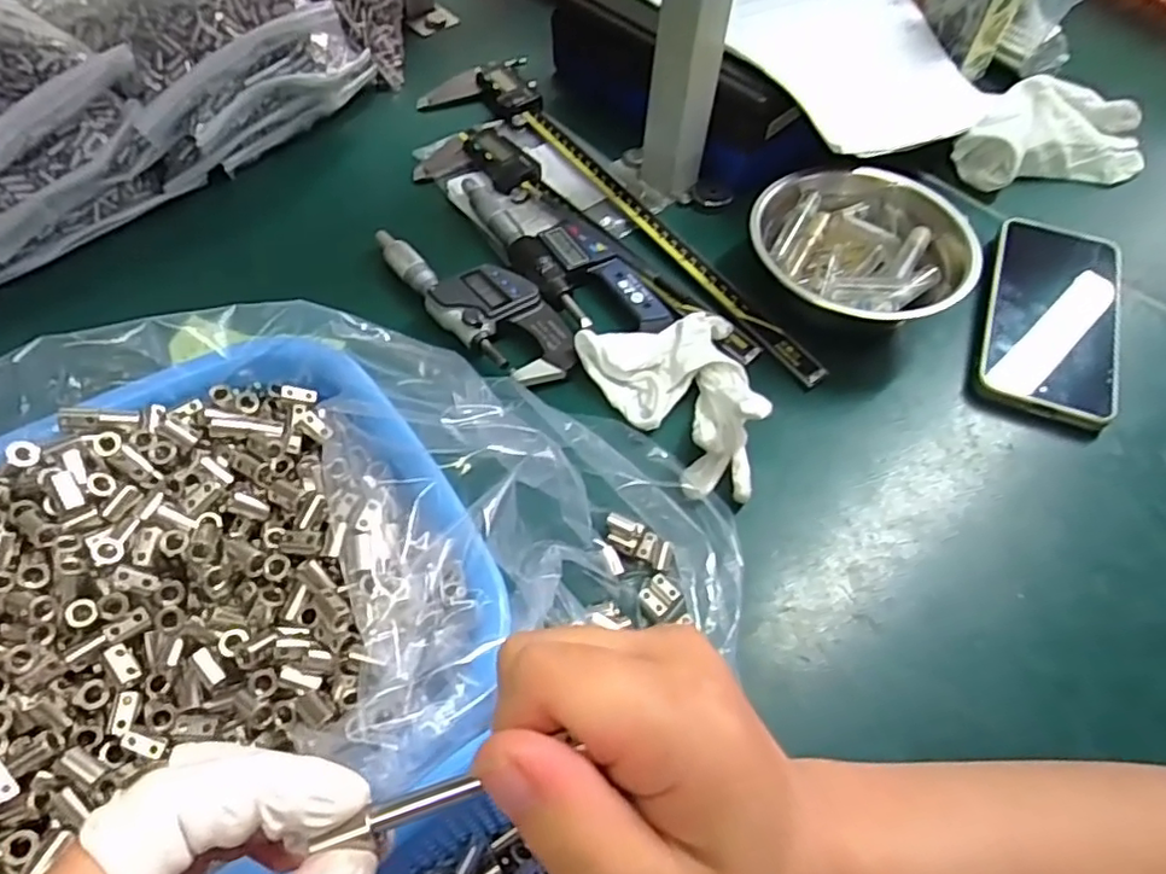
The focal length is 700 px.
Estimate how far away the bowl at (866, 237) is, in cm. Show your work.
Opposite edges: (751, 245), (981, 245)
True size ≈ 13.9 cm
Size in the image = 981 − 751 = 230 px
Distance = focal length × true size / size in the image = 700 × 13.9 / 230 = 42.3 cm
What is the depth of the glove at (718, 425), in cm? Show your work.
Opposite edges: (591, 330), (740, 503)
True size ≈ 12.2 cm
Size in the image = √((740 − 591)² + (503 − 330)²) = 228 px
Distance = focal length × true size / size in the image = 700 × 12.2 / 228 = 37.5 cm
